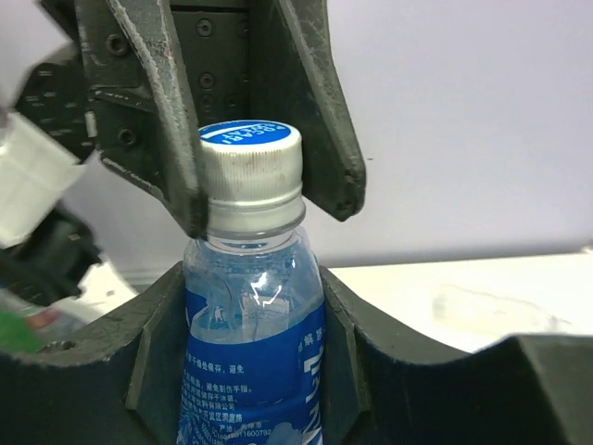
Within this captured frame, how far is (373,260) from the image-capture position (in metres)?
0.87

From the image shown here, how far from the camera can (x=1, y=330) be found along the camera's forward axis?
0.60 m

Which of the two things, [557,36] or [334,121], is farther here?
[557,36]

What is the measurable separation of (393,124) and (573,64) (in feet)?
0.84

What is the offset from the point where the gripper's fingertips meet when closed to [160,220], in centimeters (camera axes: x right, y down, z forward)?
(-23.6, -2.2, 58.0)

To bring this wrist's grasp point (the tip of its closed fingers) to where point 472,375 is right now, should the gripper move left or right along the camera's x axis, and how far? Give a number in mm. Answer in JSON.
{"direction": "right", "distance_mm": 36}

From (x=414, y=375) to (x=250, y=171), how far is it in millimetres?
59

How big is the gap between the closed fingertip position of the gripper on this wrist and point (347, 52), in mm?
481

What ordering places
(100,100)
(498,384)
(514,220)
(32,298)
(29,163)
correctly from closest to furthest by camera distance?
1. (498,384)
2. (100,100)
3. (29,163)
4. (32,298)
5. (514,220)

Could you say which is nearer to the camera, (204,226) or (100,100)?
(204,226)

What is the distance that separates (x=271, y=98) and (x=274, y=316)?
76mm

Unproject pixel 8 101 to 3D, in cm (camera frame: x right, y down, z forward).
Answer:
(-41.7, -17.6, 54.1)

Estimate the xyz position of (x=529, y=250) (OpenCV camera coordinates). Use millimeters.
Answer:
(491, 60, 895)

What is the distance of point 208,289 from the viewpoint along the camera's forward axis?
0.10 metres

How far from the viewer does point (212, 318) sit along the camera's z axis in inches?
4.03

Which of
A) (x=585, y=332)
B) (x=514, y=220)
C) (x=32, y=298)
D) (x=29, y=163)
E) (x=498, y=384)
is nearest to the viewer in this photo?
(x=498, y=384)

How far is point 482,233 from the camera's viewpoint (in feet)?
2.75

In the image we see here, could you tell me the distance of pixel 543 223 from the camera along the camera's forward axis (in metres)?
0.84

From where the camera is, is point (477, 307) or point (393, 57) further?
point (477, 307)

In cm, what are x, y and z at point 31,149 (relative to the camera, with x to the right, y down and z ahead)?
(-19.2, -5.3, 27.2)

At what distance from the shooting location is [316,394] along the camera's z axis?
0.12 meters

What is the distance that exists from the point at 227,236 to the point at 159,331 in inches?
1.12

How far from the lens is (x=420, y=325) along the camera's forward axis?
74.7cm

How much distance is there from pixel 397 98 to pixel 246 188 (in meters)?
0.56

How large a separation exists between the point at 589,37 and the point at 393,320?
0.67 metres

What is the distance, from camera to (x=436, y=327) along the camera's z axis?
2.440 ft

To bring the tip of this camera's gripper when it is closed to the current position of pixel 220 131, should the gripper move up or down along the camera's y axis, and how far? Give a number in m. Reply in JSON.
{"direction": "up", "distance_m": 0.043}
